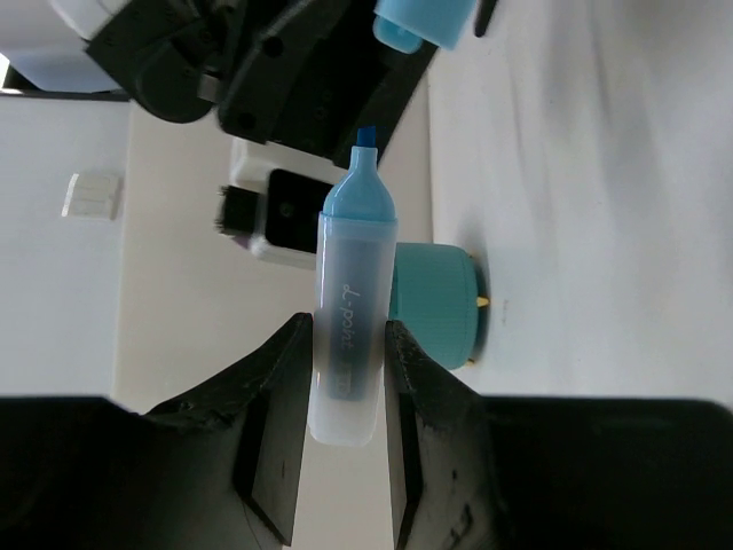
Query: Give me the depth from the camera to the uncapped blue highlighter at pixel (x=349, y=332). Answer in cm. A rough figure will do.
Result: 14 cm or so.
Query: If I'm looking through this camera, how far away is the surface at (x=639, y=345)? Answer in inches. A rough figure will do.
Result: 9 in or so.
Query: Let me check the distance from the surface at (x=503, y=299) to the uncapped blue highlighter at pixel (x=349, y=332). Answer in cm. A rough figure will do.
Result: Somewhere around 32 cm.
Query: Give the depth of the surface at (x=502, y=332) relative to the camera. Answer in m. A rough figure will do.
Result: Looks like 0.43 m.
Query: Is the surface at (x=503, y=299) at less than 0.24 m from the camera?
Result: No.
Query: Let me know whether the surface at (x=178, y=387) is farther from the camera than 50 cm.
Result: Yes.
